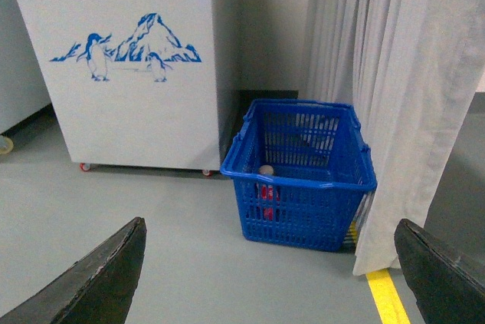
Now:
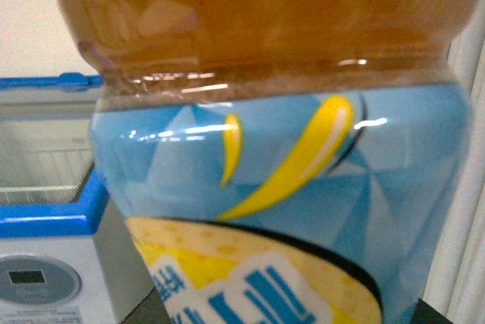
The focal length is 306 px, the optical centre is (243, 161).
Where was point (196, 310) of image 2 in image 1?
out of view
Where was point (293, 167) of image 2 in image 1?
out of view
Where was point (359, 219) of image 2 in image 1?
out of view
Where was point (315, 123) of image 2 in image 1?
out of view
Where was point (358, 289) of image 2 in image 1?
out of view
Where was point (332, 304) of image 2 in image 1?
out of view
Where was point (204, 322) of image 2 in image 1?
out of view
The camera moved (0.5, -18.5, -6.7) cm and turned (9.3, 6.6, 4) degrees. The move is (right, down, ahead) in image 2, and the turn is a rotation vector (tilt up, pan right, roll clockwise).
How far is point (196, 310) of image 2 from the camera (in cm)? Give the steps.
In image 1: out of view, so can't triangulate
Estimated depth ≈ 9.2 cm
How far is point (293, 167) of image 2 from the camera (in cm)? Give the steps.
In image 1: out of view, so can't triangulate
Estimated depth ≈ 15.4 cm
